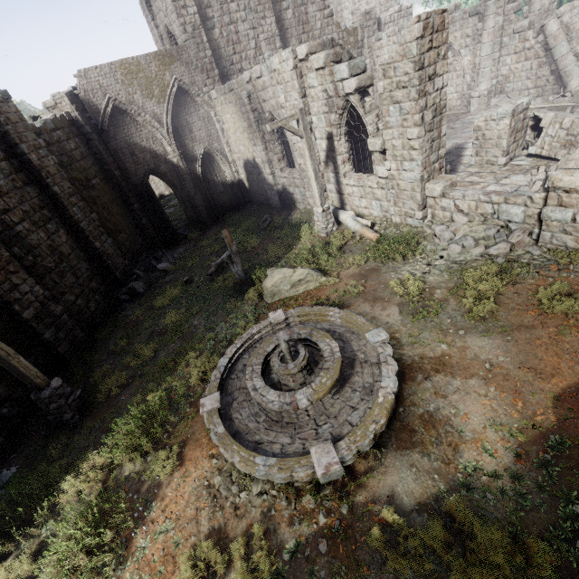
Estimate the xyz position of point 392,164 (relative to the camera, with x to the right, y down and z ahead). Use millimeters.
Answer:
(3511, -4284, 9898)

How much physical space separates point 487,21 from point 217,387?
24008mm

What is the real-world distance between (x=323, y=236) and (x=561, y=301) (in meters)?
8.12

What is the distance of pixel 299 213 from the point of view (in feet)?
52.5

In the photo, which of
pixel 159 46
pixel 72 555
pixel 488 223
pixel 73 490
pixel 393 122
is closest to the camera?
pixel 72 555

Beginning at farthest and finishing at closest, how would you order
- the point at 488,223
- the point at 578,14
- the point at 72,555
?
the point at 578,14, the point at 488,223, the point at 72,555

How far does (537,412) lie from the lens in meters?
4.61

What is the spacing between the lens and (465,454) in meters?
4.48

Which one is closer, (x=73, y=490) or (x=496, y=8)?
(x=73, y=490)

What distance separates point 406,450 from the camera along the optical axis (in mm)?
4770

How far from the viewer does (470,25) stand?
17.7 metres

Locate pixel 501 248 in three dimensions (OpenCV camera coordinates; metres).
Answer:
(5.54, -1.07, 7.56)

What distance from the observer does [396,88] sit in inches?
331

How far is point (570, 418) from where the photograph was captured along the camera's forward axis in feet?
14.5

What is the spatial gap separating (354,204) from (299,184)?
159 inches

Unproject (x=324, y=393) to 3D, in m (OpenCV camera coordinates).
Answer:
(0.64, 1.90, 5.30)

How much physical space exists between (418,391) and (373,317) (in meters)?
2.28

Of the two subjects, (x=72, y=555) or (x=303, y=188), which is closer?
(x=72, y=555)

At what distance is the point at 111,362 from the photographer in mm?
9984

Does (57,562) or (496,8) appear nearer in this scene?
(57,562)

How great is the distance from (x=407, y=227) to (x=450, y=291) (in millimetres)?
4124

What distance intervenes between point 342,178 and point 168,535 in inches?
504

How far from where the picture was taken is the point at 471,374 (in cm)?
541
